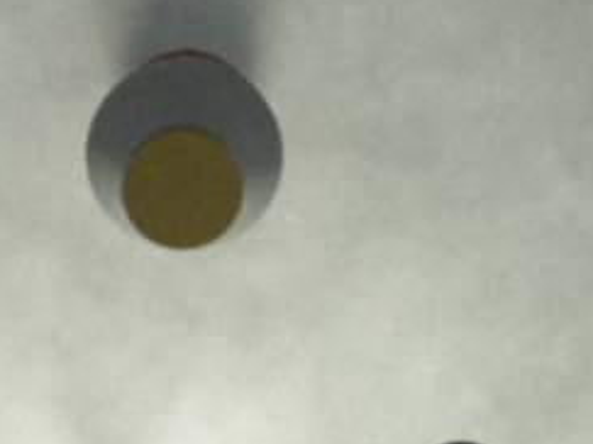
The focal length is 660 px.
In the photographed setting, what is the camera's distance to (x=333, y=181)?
0.31m

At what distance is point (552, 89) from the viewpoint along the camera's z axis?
12.50 inches

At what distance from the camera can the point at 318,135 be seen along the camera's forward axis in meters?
0.31

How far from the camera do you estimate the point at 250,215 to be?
201 mm

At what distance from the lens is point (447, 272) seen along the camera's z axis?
1.101 feet

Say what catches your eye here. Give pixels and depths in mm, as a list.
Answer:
- bottle [184,164]: 157 mm

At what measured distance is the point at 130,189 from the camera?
0.515 ft

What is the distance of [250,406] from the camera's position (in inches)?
13.42

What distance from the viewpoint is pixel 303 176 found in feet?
1.02
